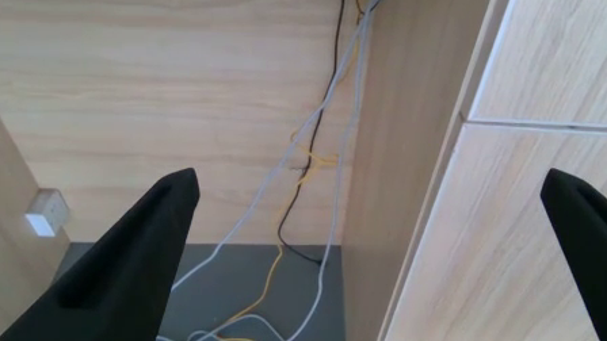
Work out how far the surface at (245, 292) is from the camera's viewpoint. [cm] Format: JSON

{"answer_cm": 109.4}

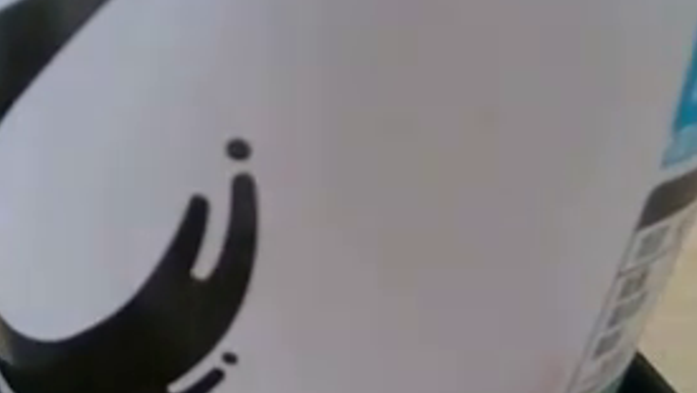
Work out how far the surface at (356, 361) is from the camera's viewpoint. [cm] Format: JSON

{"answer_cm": 5.8}

